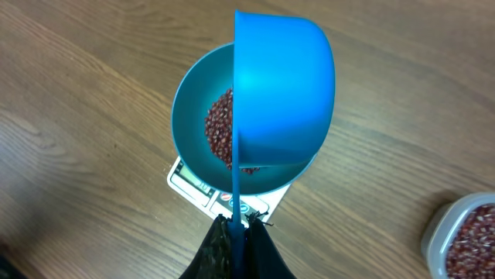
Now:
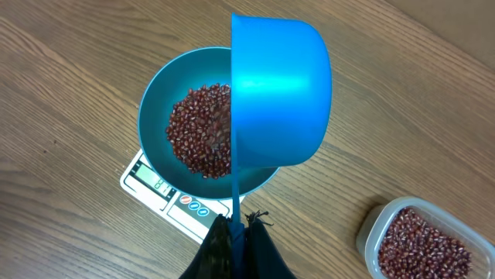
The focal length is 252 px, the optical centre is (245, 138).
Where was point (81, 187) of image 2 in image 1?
[137, 185]
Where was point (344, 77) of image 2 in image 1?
[395, 55]
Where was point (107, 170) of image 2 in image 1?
[157, 169]
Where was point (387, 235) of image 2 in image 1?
[460, 240]
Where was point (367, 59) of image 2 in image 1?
[425, 30]
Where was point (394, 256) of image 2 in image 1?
[474, 266]
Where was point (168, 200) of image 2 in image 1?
[209, 197]
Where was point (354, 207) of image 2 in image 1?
[416, 205]
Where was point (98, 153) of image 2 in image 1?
[149, 154]
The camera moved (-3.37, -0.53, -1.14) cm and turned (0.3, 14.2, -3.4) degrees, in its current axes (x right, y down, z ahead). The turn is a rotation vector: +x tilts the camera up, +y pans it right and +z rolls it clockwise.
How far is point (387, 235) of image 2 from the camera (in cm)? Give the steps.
Same point in image 1: (460, 240)
Lens distortion: small
With the camera's turn undone = (460, 240) rotated by (-0.3, -14.2, 3.4) degrees = (365, 235)
Parallax in x = 365 - 387 = -22 px
Pixels from centre = 365 - 245 = 120 px
Depth = (focal length × move right - pixels from centre × move ahead) / parallax = (252 × (-3.37) - 120 × (-1.14)) / (-22) = (-849.24 - (-136.8)) / (-22) = -712.44 / (-22) = 32.4 cm
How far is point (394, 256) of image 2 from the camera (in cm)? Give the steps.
Same point in image 1: (474, 266)
Lens distortion: small
With the camera's turn undone = (474, 266) rotated by (-0.3, -14.2, 3.4) degrees = (373, 257)
Parallax in x = 373 - 394 = -21 px
Pixels from centre = 373 - 245 = 128 px
Depth = (focal length × move right - pixels from centre × move ahead) / parallax = (252 × (-3.37) - 128 × (-1.14)) / (-21) = (-849.24 - (-145.92)) / (-21) = -703.32 / (-21) = 33.5 cm
